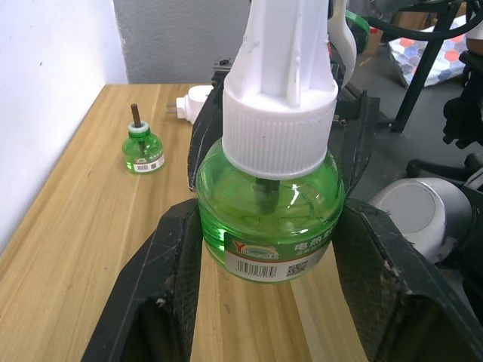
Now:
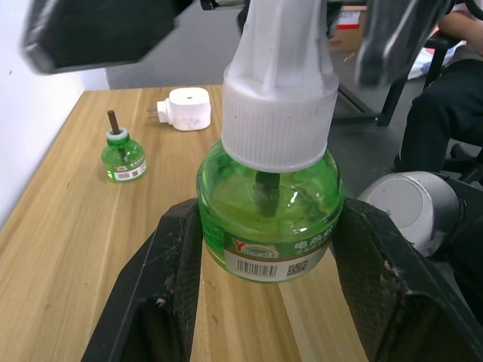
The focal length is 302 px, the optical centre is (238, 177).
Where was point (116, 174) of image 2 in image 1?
[135, 166]
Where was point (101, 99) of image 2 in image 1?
[121, 94]
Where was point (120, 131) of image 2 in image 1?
[141, 124]
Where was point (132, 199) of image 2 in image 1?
[150, 190]
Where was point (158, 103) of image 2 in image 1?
[178, 99]
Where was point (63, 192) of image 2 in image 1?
[84, 181]
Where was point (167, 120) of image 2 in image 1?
[185, 116]
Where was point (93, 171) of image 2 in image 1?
[114, 162]
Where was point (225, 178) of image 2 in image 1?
moved
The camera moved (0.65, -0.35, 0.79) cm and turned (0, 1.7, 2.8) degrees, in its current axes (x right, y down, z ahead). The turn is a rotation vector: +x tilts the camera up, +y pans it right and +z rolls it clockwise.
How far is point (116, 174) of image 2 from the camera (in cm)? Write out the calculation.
Same point in image 1: (135, 166)
Lens distortion: small
Corrected for the turn = (135, 166) rotated by (0, -1.7, -2.8) degrees = (124, 171)
Parallax in x = 124 - 116 = 8 px, too small to triangulate
Estimated depth ~ 31.0 cm
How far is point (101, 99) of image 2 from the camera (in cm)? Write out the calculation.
Same point in image 1: (121, 94)
Lens distortion: small
Corrected for the turn = (121, 94) rotated by (0, -1.7, -2.8) degrees = (107, 99)
Parallax in x = 107 - 101 = 6 px, too small to triangulate
Estimated depth ~ 47.9 cm
